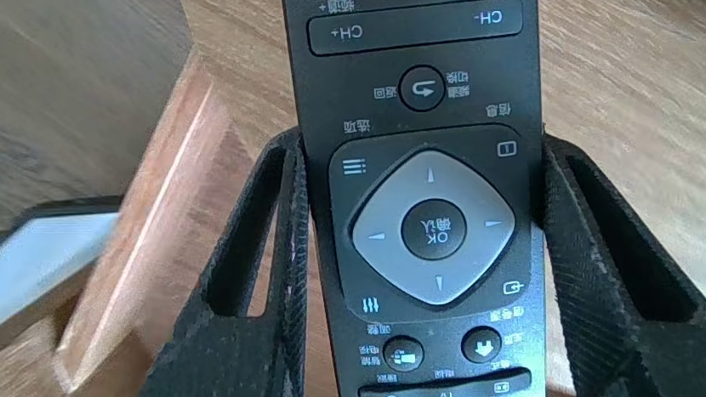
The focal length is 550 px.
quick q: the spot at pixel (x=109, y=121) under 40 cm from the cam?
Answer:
no
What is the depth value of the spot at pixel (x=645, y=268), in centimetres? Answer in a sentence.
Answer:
The distance from the camera to the spot at pixel (x=645, y=268) is 8.8 cm.
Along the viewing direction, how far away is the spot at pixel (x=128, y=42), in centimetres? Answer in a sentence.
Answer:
The spot at pixel (x=128, y=42) lies at roughly 83.0 cm from the camera.
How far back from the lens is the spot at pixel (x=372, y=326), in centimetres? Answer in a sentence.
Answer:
In this image, the depth of the spot at pixel (x=372, y=326) is roughly 12.0 cm.
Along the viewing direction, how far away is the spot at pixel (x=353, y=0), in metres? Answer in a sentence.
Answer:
Along the camera's viewing axis, the spot at pixel (x=353, y=0) is 0.105 m out.
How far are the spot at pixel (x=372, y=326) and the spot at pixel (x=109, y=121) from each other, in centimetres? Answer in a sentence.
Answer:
The estimated distance from the spot at pixel (x=109, y=121) to the spot at pixel (x=372, y=326) is 83.8 cm.
